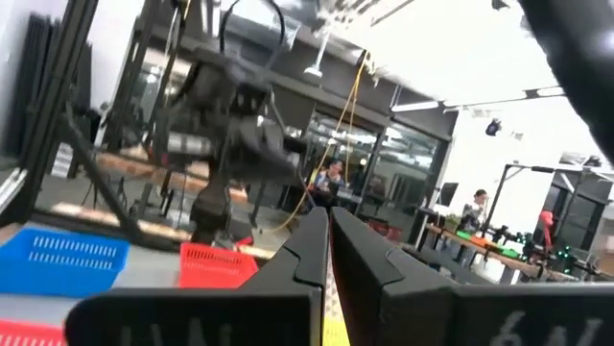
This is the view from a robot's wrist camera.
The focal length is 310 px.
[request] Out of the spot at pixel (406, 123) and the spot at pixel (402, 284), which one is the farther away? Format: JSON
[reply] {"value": "spot at pixel (406, 123)"}
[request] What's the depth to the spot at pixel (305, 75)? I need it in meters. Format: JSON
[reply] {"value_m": 4.04}
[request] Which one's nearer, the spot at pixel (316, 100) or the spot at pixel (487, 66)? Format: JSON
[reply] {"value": "spot at pixel (487, 66)"}
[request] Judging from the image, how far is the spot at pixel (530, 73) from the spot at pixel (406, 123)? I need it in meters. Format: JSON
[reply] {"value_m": 1.61}
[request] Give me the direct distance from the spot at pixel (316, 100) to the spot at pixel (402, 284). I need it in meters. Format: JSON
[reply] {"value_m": 4.18}
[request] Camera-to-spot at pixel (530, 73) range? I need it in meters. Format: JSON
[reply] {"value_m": 3.24}
